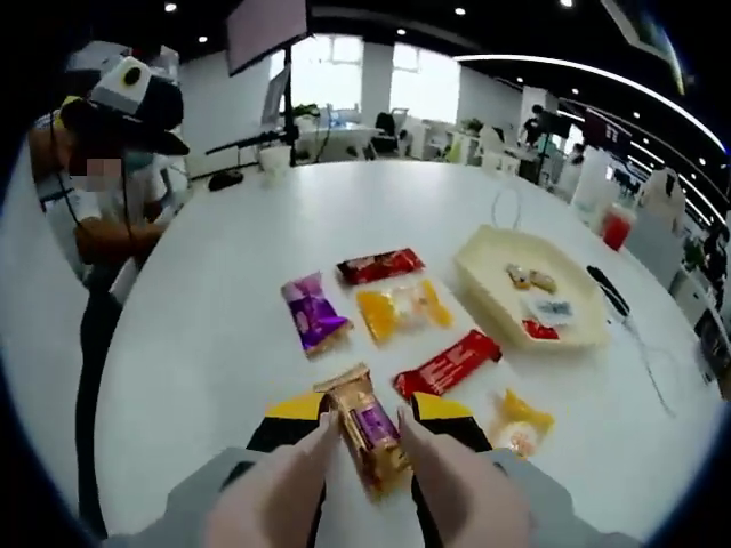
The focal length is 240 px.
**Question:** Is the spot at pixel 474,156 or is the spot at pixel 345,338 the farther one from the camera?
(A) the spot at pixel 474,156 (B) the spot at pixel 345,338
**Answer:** A

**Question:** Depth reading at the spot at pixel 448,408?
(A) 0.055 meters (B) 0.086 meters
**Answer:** B

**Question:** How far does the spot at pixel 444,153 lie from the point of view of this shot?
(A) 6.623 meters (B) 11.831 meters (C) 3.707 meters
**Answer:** C

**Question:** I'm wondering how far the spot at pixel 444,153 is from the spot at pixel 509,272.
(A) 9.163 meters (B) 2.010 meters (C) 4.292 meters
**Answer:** C

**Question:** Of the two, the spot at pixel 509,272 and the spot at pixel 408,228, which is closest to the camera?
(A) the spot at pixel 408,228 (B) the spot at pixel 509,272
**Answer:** B

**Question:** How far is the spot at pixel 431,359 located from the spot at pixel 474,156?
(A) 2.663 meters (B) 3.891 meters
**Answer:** B

